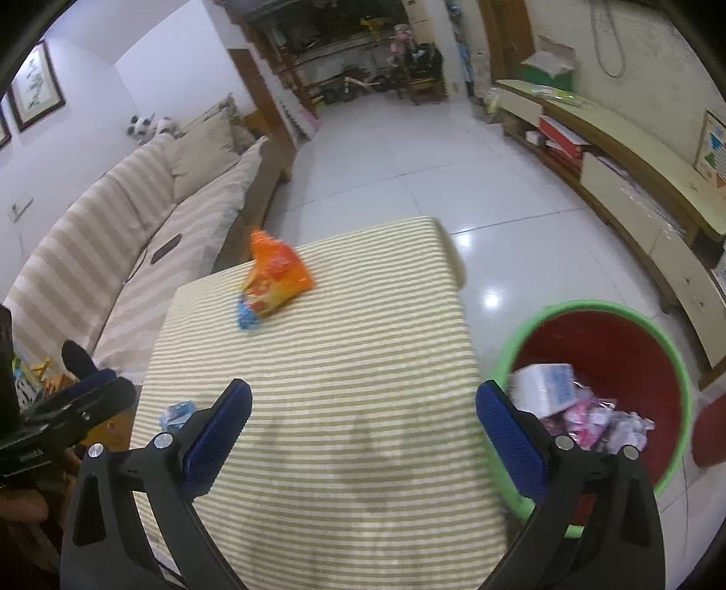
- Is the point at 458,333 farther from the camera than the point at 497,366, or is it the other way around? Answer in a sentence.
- In this photo, of the point at 458,333 and the point at 497,366, the more distant one is the point at 458,333.
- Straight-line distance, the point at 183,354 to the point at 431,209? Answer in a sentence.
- A straight line from the point at 183,354 to the point at 431,209 would be 108.1 cm long.
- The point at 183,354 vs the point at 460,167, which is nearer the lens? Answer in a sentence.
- In the depth comparison of the point at 183,354 and the point at 460,167, the closer one is the point at 183,354.
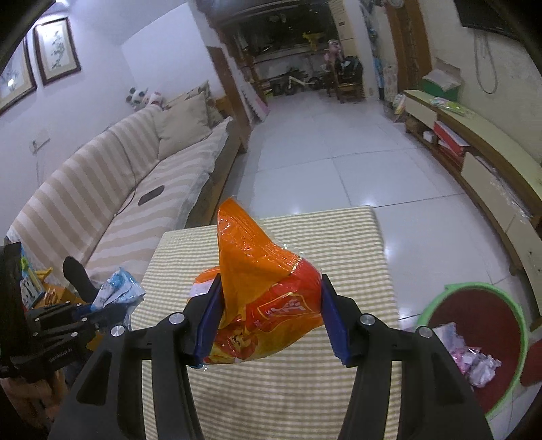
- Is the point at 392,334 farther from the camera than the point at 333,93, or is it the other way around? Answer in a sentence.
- In this photo, of the point at 392,334 and the point at 333,93, the more distant one is the point at 333,93.
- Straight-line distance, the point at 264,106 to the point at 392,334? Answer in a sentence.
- A straight line from the point at 264,106 to the point at 392,334 would be 333.9 cm long.
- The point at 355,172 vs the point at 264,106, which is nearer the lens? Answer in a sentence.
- In the depth comparison of the point at 355,172 and the point at 264,106, the closer one is the point at 355,172.
